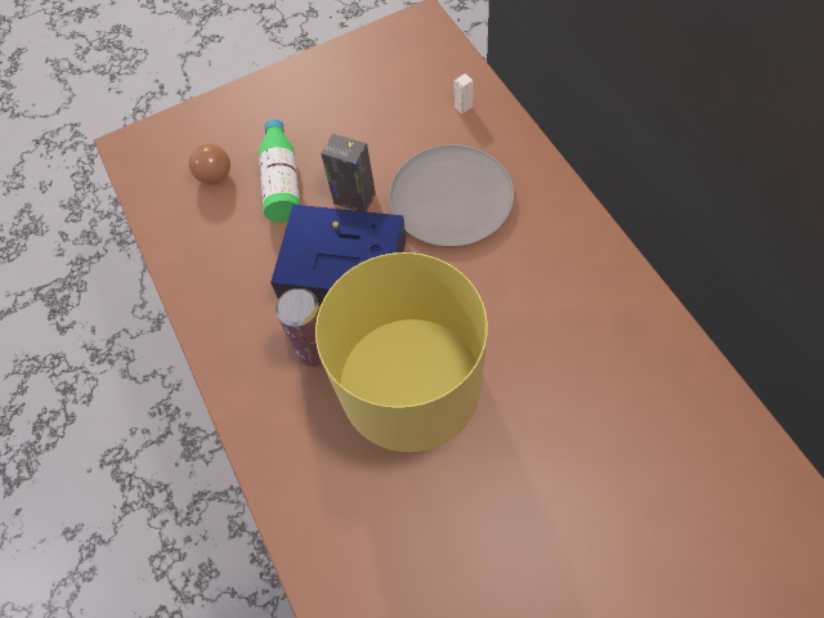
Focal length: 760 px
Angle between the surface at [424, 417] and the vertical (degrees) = 1°
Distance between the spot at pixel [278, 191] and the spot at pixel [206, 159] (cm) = 13 centimeters
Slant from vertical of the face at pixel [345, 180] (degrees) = 0°
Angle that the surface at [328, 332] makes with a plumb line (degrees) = 1°
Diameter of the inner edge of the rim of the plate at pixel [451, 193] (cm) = 18 centimeters
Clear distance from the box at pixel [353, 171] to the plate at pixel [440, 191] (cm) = 2 centimeters
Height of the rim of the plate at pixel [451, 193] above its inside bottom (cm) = 1 centimeter
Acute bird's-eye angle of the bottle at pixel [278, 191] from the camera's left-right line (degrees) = 81°
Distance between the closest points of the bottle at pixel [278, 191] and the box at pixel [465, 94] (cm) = 27 centimeters
